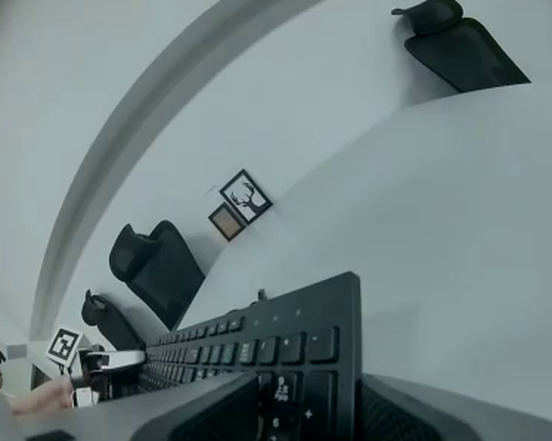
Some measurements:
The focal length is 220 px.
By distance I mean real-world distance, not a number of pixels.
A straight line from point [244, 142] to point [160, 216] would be 49.4 centimeters long.
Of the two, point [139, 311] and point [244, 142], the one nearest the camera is point [244, 142].
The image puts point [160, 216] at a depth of 99.5 centimeters.
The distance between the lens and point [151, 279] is 93.6 centimeters.
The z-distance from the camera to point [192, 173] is 93.7 centimeters.
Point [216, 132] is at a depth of 88.6 centimeters.
